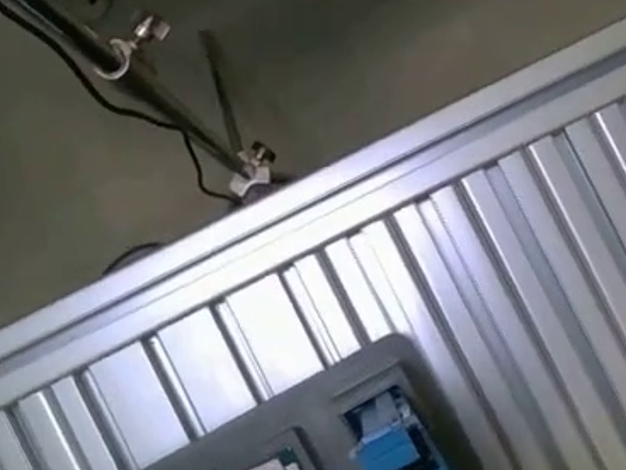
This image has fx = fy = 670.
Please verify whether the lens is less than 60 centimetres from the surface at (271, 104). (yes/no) no
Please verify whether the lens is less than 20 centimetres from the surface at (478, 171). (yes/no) no
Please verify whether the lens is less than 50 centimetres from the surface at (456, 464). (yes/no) yes
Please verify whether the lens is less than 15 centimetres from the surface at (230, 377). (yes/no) no
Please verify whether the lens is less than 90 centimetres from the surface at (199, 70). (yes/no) no
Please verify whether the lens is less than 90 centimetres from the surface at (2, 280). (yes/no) no
